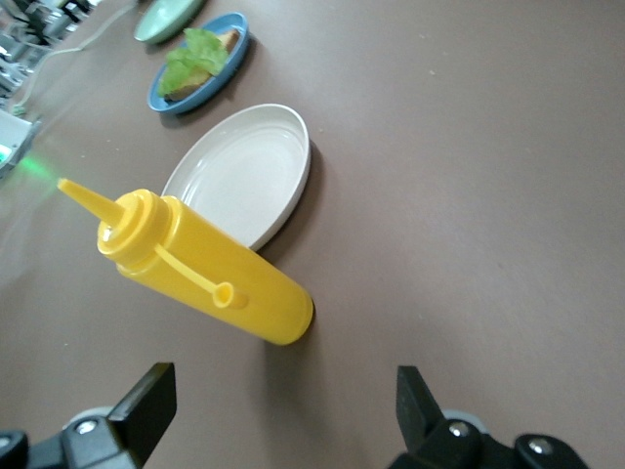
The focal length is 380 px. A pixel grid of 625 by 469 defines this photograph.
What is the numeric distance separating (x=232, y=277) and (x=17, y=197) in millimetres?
841

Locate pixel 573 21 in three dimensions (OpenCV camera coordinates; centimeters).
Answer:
(19.8, -16.4, 28.7)

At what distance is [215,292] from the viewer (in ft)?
0.479

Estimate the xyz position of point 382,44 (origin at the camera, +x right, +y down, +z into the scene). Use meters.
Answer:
(0.071, -0.203, 0.398)

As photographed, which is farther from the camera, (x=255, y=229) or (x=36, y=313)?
(x=36, y=313)

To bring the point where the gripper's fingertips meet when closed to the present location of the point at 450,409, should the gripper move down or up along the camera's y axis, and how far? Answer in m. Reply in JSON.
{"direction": "down", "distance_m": 0.035}

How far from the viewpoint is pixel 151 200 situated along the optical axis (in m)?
0.179

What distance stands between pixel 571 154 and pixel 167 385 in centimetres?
26.4

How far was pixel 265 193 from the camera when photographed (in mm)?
372

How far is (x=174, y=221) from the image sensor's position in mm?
181

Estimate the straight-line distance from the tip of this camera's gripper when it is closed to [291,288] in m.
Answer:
0.097

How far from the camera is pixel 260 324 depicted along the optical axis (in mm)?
246

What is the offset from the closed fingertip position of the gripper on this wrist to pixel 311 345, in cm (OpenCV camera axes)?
(0.8, 1.8, 10.7)

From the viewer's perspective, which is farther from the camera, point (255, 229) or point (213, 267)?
point (255, 229)

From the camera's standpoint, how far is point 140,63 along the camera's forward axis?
2.605 feet

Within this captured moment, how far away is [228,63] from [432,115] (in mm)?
324

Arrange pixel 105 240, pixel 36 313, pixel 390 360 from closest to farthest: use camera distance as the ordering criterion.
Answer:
1. pixel 105 240
2. pixel 390 360
3. pixel 36 313

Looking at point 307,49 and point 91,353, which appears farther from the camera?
point 307,49

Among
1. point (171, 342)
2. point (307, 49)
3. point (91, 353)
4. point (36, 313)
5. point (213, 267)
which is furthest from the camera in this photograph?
point (36, 313)

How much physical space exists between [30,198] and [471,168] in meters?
0.835

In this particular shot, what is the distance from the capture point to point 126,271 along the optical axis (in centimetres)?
18.4

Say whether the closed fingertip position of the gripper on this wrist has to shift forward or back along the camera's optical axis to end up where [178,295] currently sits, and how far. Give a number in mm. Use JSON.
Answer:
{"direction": "forward", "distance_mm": 42}

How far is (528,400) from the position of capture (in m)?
0.192

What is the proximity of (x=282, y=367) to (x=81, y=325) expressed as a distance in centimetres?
30.1

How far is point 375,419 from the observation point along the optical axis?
22.4cm

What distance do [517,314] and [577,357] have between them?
0.034 m

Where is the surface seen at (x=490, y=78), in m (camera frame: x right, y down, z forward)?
(0.141, -0.127, 0.301)
